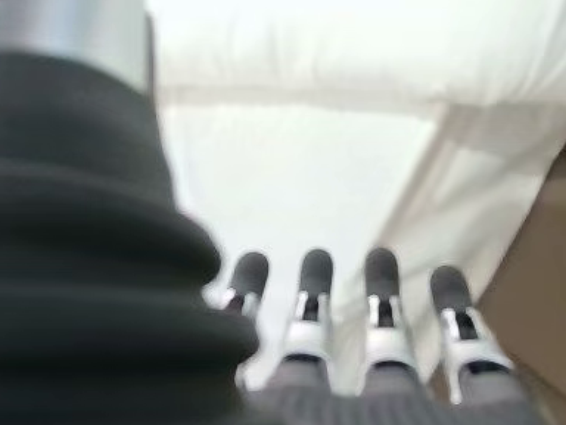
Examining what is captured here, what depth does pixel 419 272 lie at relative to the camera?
0.449m

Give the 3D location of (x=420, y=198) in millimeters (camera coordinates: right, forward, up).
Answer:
(130, 424, 13)

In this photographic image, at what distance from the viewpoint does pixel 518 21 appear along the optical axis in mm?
305

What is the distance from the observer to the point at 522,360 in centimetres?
44.7

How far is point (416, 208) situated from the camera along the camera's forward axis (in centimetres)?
42.7

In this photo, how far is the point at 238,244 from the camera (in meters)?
0.611

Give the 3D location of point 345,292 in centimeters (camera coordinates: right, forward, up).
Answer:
(6.2, 45.1, -7.9)

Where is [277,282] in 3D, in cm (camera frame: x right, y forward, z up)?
(-0.5, 52.9, -8.0)

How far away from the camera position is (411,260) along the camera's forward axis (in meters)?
0.443

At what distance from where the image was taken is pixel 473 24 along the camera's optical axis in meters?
0.323

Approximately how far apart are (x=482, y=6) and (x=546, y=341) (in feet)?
1.034

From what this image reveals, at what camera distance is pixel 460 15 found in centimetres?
32.9

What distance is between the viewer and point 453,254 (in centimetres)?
45.0
